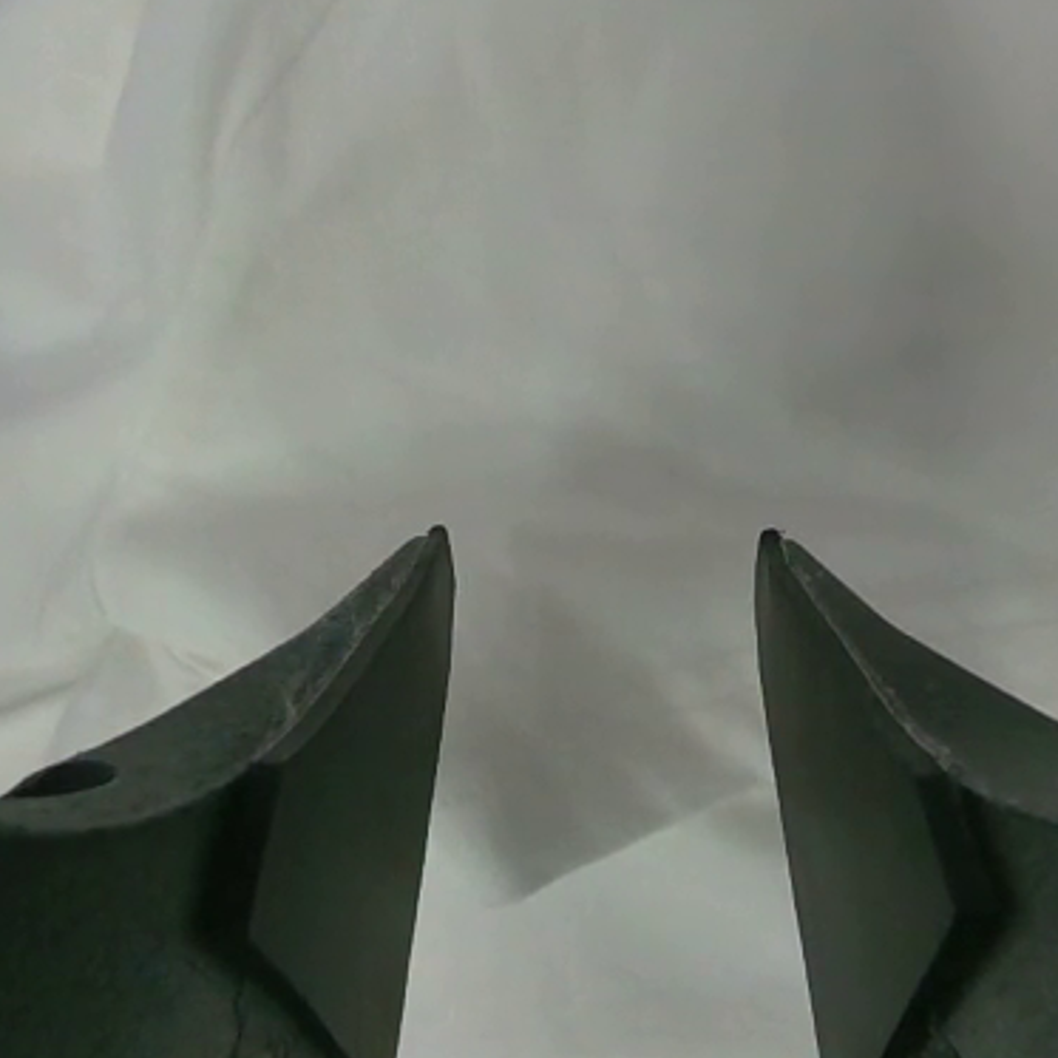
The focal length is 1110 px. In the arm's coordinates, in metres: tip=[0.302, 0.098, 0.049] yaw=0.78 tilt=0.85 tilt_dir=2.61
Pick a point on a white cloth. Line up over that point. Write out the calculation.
White cloth: pixel (599, 151)
Where the gripper would land: (664, 525)
Gap right in the image ≈ -0.010 m
Gap up in the image ≈ 0.062 m
Image right, in the arm's axes = (cos(yaw), sin(yaw)) = (cos(0.78), sin(0.78)) = (0.711, 0.703)
Image up, in the arm's axes = (-sin(yaw), cos(yaw)) = (-0.703, 0.711)
Move = gap right · image right + gap up · image up = -0.010 · (0.711, 0.703) + 0.062 · (-0.703, 0.711) = (-0.051, 0.037) m
New position = tip + move = (0.302, 0.098) + (-0.051, 0.037) = (0.251, 0.135) m
Distance to move = √((-0.051)² + 0.037²) = 0.063 m
Lined up before moving (within 0.02 m)? 0.063 ≥ 0.02, so no
